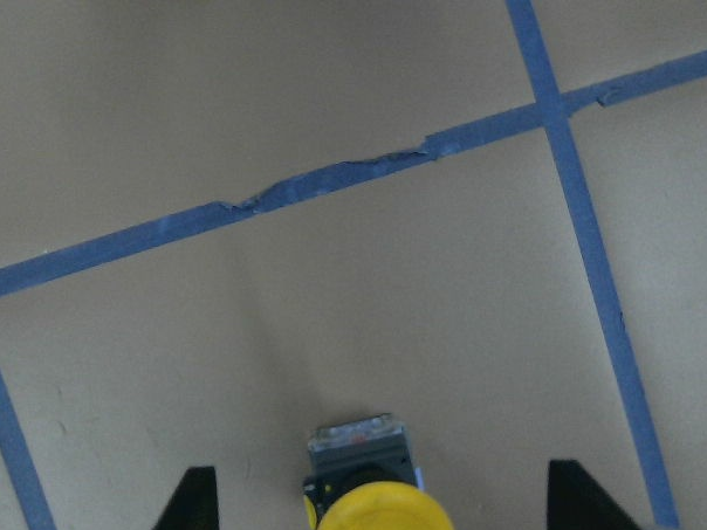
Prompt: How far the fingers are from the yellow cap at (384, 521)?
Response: 0.013 metres

